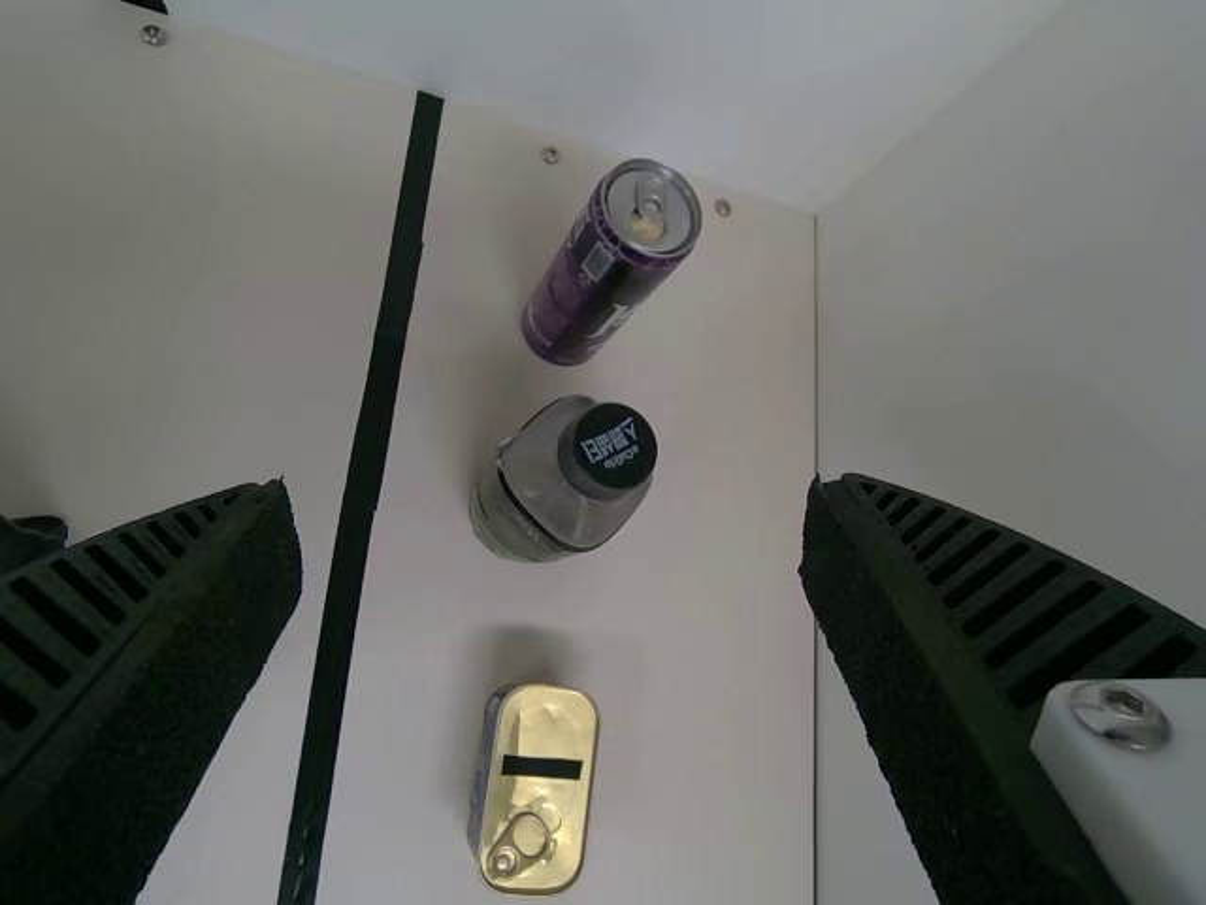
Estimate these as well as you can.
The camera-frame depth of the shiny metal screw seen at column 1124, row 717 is 5.7 centimeters.
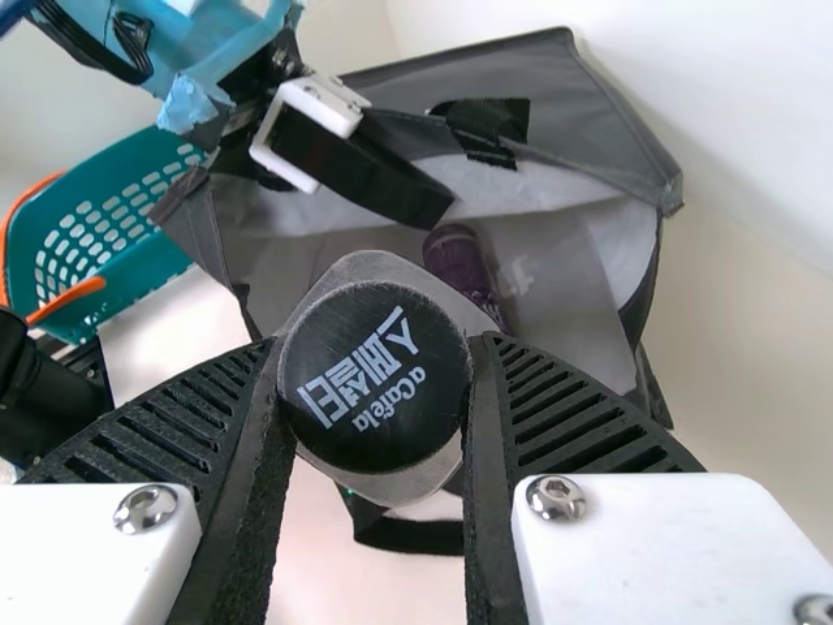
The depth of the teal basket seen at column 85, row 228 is 73.1 centimeters.
